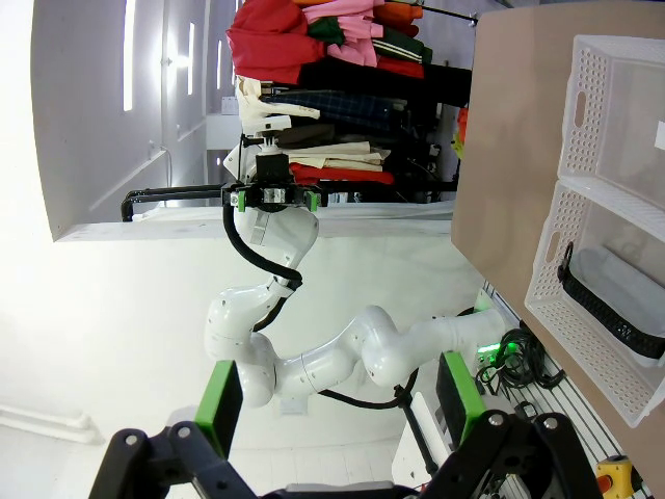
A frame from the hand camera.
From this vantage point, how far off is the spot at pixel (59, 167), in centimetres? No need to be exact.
It's about 172cm away.
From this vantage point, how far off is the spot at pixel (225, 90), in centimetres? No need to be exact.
It's about 593cm away.
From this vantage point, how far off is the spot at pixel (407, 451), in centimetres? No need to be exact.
It's about 133cm away.
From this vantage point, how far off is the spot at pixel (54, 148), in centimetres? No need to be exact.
It's about 164cm away.
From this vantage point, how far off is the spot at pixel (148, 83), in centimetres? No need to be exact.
It's about 310cm away.
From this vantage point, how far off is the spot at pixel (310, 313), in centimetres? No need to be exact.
It's about 205cm away.
